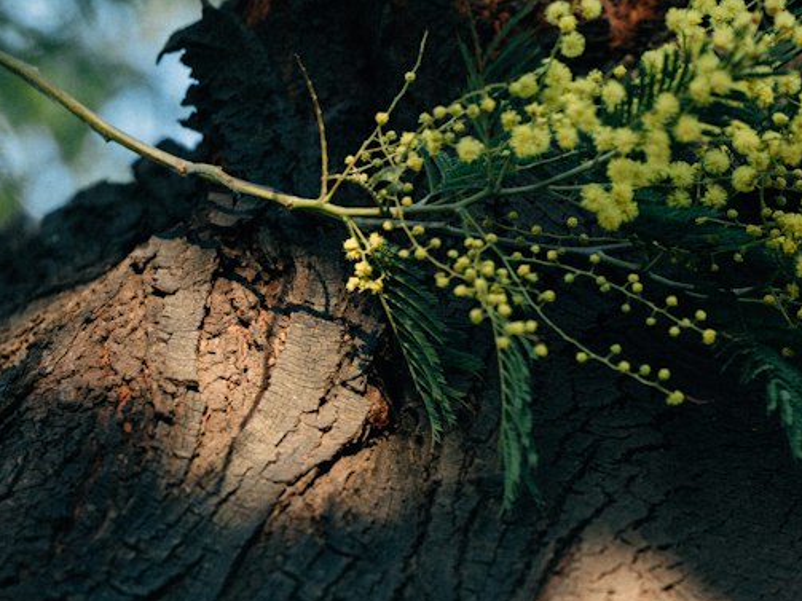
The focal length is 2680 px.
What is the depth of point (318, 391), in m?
0.910
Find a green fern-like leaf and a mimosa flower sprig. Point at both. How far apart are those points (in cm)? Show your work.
Green fern-like leaf: pixel (428, 348), depth: about 89.8 cm
Mimosa flower sprig: pixel (703, 223), depth: about 90.1 cm
Offset in the image plane: about 10.2 cm
Depth offset = 90.1 - 89.8 = 0.3 cm
Straight-line distance = sqrt(offset in the image plane^2 + depth offset^2) = sqrt(10.2^2 + 0.3^2) = 10.2 cm
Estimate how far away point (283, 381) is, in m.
0.911
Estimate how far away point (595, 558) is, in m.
0.867
